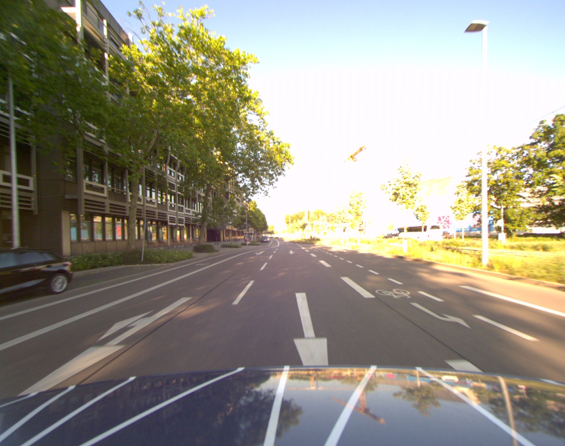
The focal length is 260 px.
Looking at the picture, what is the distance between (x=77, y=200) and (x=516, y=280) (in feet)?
73.4

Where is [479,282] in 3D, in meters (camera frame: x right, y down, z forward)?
(5.94, 1.80, 7.56)

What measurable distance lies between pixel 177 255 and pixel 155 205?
11449mm

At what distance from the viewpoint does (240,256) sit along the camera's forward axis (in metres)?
21.3

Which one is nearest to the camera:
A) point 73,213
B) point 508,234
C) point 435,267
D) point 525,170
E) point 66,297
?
point 66,297

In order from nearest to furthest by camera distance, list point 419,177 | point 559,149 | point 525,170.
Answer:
point 419,177 → point 559,149 → point 525,170

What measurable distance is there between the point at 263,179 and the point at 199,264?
1306cm

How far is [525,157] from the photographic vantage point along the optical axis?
34.3 m

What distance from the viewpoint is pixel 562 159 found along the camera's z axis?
109 feet

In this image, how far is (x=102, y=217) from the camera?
20.7 metres

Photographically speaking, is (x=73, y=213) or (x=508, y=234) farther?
(x=508, y=234)

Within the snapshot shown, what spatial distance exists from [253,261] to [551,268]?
13852 mm

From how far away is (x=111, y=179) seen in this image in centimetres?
2204

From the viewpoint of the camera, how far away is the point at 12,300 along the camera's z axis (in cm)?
657

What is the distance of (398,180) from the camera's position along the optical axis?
1609 centimetres

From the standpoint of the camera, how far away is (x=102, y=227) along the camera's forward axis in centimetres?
2068

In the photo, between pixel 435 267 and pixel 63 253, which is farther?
pixel 63 253

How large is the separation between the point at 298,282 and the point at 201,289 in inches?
127

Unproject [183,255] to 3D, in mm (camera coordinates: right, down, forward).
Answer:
(-6956, 2349, 18079)

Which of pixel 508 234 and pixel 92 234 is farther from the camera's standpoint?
pixel 508 234

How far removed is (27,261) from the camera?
7.32 metres

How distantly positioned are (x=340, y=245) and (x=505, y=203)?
24536 mm

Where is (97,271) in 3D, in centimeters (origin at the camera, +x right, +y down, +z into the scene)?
(-920, 244, 1280)
